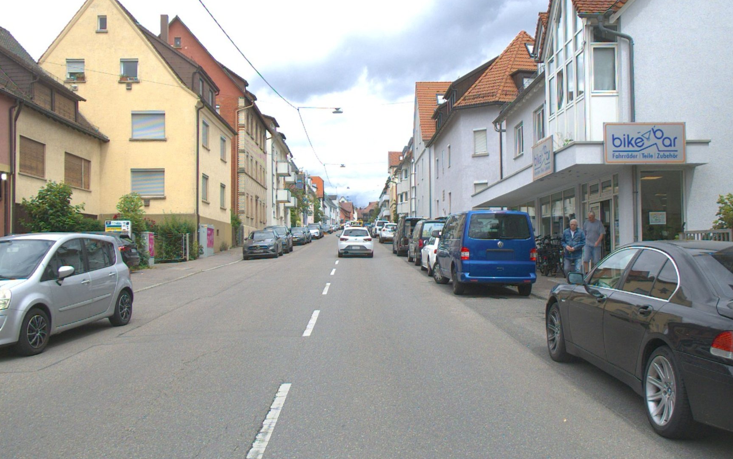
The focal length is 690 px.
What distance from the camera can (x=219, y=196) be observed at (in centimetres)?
4260

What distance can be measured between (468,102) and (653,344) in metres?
36.3

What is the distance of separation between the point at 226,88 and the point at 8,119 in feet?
89.5

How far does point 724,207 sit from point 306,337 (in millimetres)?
9709

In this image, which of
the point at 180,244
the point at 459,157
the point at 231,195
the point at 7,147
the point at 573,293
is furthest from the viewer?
the point at 231,195

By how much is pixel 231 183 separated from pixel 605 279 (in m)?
41.0

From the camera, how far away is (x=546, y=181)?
20902mm

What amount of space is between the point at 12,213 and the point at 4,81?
5.77m

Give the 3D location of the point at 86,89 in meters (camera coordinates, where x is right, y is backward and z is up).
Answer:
(-14.74, -36.31, 7.01)

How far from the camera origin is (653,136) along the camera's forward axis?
16.4 meters

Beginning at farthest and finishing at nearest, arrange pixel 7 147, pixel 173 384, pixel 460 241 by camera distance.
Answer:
pixel 7 147
pixel 460 241
pixel 173 384

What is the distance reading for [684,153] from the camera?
16407mm

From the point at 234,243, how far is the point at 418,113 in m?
26.3

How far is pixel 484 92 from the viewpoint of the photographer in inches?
1611

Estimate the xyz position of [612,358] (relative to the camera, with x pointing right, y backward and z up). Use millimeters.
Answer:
(2446, -6821, -1221)

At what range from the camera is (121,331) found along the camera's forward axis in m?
11.1

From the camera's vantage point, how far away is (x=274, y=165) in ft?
239

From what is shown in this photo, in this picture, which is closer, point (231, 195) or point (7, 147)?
point (7, 147)

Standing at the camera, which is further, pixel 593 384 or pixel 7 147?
pixel 7 147

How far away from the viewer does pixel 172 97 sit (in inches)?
1431

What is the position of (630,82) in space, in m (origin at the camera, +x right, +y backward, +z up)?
(6.48, -16.78, 3.44)

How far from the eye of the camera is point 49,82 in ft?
102

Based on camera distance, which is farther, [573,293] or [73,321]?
[73,321]
